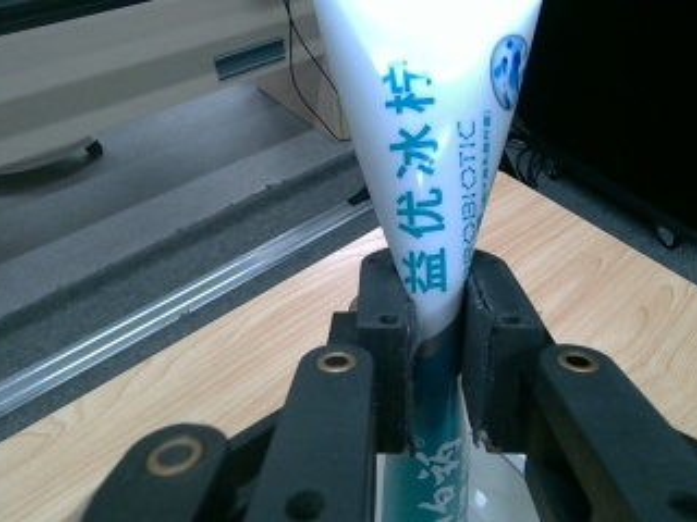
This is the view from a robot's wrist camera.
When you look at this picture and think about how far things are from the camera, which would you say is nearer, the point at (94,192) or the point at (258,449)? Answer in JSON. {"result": "point at (258,449)"}
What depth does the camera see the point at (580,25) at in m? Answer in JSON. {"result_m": 0.864}
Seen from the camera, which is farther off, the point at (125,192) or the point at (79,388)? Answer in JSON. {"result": "point at (125,192)"}
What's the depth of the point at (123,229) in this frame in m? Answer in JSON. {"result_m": 1.479}
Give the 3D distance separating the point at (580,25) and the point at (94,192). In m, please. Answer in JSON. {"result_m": 1.501}
